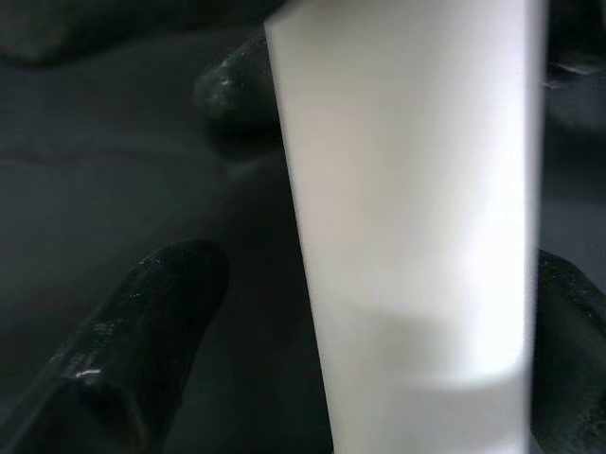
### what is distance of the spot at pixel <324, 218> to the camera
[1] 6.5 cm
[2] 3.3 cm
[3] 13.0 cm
1

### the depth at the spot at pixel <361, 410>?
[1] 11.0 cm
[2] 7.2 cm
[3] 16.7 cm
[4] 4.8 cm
2

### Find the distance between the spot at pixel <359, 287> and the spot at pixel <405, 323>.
1.0 cm

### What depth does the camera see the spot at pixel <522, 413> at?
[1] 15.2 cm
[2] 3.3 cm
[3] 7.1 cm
3

